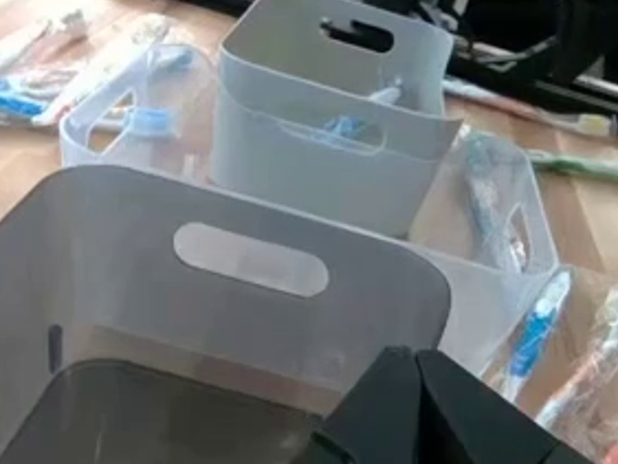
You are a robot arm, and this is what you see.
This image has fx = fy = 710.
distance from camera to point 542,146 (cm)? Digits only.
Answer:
65.7
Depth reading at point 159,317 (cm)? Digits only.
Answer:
30.4
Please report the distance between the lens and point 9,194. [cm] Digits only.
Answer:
39.0
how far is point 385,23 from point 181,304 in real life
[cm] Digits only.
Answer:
35.2
